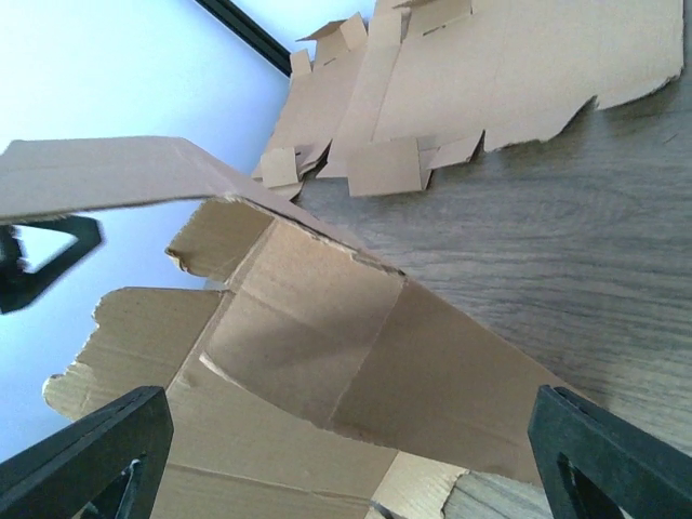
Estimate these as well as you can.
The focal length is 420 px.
Sighting down the gripper, is the paper box located at x=320, y=341 within 2 centimetres of that line? Reply YES or NO.
YES
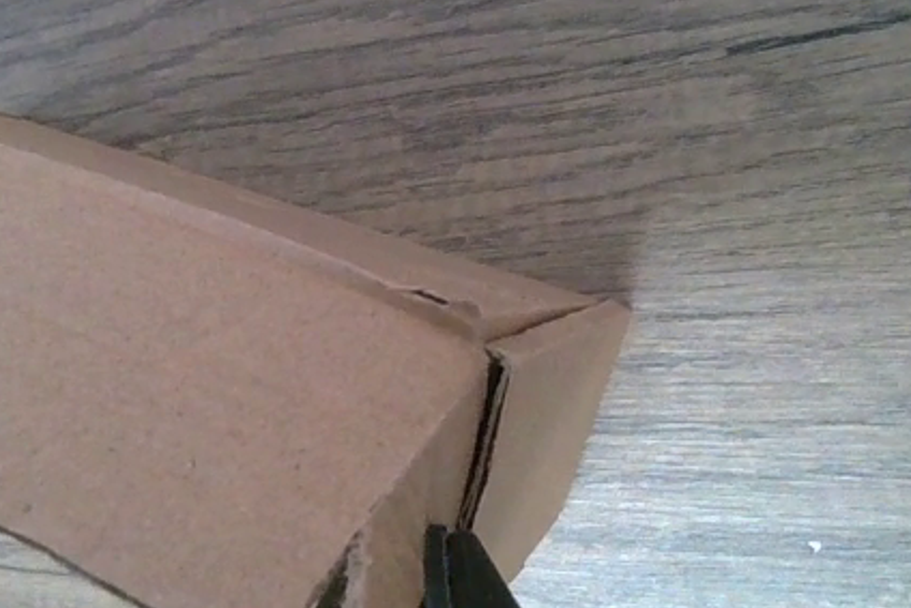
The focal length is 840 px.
Sighting down the gripper, is the paper box located at x=218, y=392 within 4.4 centimetres of that line? Reply YES or NO.
YES
